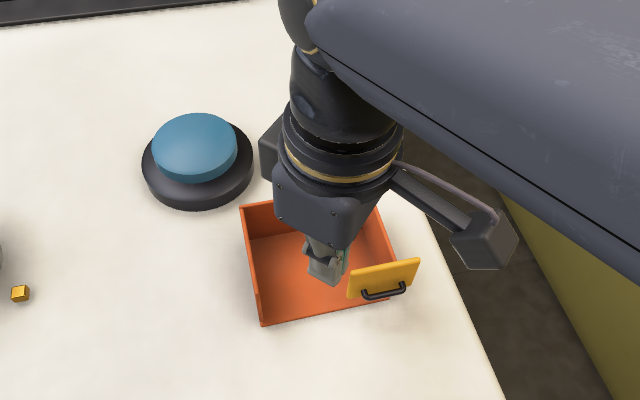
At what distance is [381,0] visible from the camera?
0.492 feet

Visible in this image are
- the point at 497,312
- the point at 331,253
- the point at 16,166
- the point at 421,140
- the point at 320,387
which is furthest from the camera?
the point at 421,140

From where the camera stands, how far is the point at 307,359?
1.528ft

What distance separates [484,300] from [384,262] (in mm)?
927

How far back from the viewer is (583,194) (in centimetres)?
11.1

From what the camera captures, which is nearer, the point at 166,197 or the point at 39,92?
the point at 166,197

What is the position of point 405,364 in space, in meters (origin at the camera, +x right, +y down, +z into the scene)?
(0.079, 0.151, 0.466)

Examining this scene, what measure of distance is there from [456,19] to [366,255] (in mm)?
409

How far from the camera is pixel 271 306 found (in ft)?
1.610

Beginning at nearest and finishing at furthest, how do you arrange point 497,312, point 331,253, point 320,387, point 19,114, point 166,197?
point 331,253, point 320,387, point 166,197, point 19,114, point 497,312

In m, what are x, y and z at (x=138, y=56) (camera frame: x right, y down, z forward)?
(-0.253, -0.200, 0.706)

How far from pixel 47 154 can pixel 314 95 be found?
0.490 meters

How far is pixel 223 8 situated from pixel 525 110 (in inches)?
29.26

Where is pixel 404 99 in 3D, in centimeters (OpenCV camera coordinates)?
(2.6, -3.0, 15.3)

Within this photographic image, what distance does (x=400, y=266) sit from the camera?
0.436 meters

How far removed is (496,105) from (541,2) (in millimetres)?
35

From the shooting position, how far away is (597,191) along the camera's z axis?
0.107 m

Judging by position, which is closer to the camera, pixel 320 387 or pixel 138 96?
pixel 320 387

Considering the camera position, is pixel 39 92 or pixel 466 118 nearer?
pixel 466 118

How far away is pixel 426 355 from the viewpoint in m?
0.471

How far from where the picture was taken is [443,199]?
0.883 feet

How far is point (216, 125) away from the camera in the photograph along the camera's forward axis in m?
0.570

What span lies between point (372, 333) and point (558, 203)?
0.385 metres
